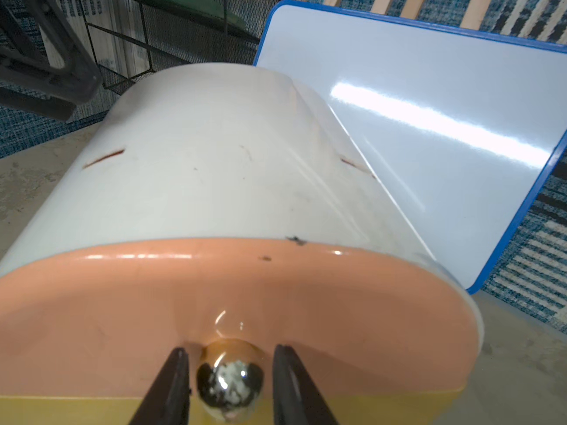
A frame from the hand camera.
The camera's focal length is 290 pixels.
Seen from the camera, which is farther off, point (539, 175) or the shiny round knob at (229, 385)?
point (539, 175)
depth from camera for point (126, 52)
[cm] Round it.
approximately 60 cm
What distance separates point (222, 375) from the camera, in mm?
approximately 91 mm
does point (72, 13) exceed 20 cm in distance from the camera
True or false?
true
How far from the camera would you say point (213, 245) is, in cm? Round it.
approximately 9 cm
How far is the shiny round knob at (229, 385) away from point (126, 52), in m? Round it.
approximately 0.72 m
